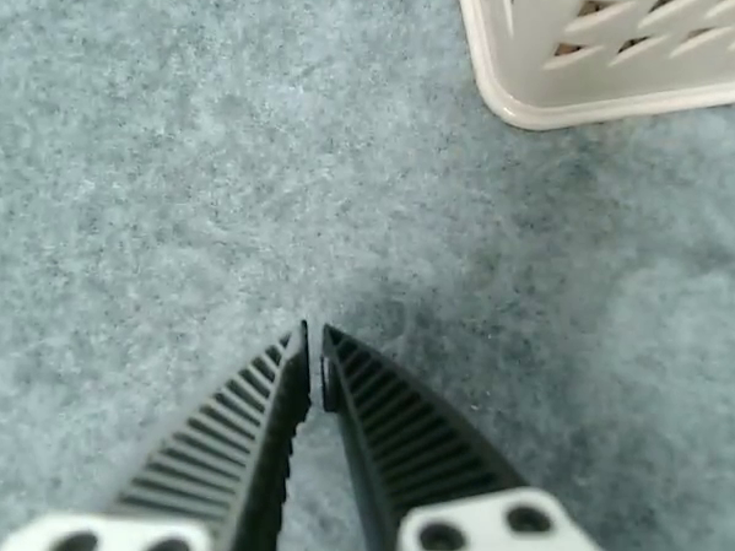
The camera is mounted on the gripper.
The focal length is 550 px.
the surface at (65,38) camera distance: 7.0 inches
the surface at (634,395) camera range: 6.0 inches
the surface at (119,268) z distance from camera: 6.3 inches
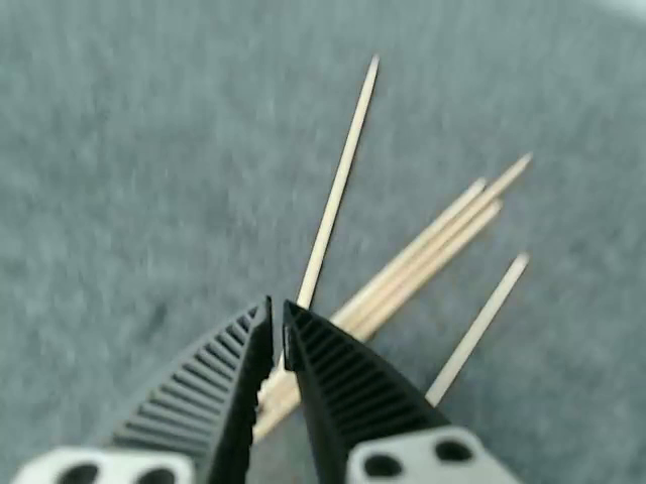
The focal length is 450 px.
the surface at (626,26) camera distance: 13.0 inches
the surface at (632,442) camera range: 7.5 inches
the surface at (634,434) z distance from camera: 7.6 inches
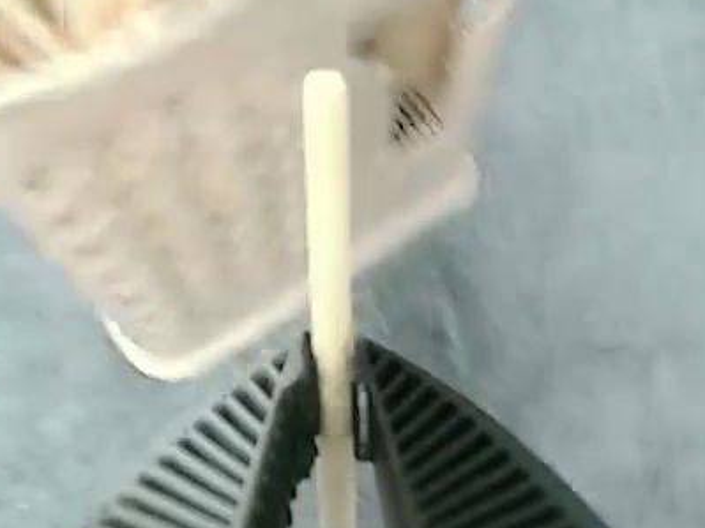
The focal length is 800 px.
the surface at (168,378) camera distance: 10.7 inches
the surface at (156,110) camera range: 6.0 inches
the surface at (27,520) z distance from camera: 10.1 inches
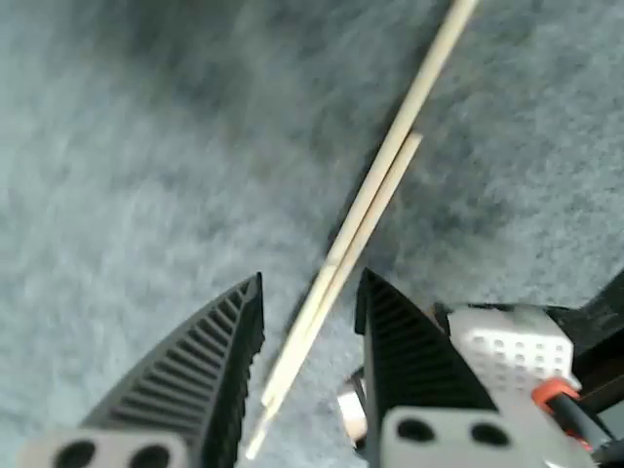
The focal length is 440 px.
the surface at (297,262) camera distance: 7.0 inches
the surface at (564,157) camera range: 6.5 inches
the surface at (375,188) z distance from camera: 6.3 inches
